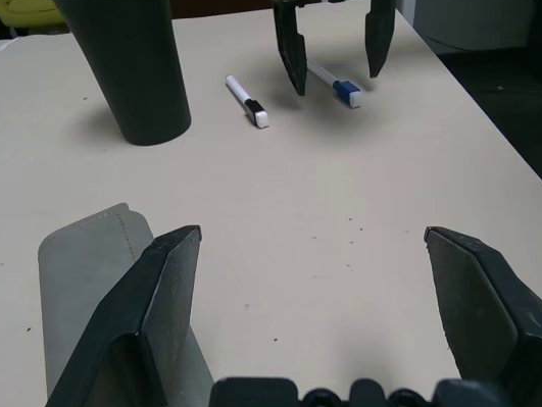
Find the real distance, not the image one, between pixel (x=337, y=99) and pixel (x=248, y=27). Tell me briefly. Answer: Roughly 27.0 centimeters.
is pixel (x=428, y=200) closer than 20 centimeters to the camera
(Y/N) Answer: N
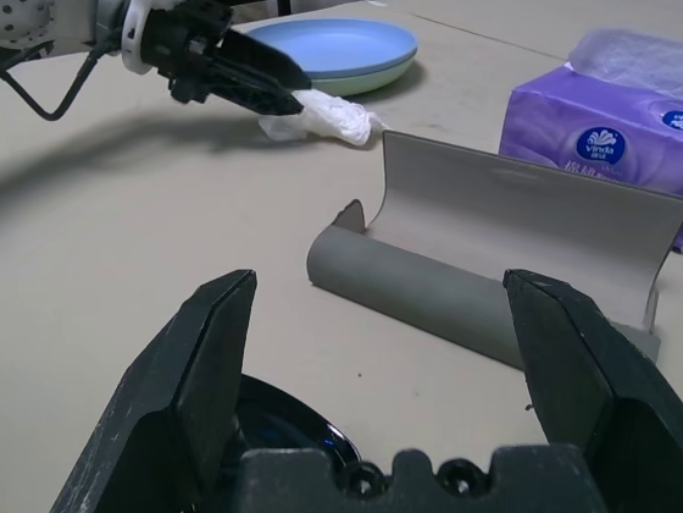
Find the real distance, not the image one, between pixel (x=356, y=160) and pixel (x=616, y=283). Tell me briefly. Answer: Roughly 19.0 centimeters.
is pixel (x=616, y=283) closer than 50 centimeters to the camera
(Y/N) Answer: Y
